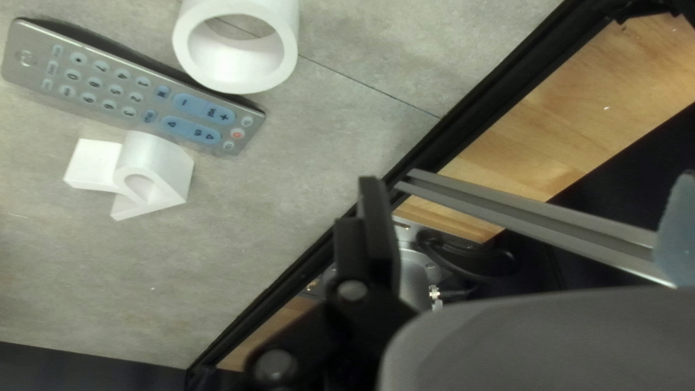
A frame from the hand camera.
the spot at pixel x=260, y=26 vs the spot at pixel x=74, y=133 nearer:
the spot at pixel x=260, y=26
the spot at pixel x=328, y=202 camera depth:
45.0 cm
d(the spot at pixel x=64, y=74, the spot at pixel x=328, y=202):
22.9 cm
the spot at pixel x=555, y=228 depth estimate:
26.9 cm
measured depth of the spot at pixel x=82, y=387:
80.2 cm
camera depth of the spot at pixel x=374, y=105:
35.9 cm
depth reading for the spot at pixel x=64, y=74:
29.4 cm
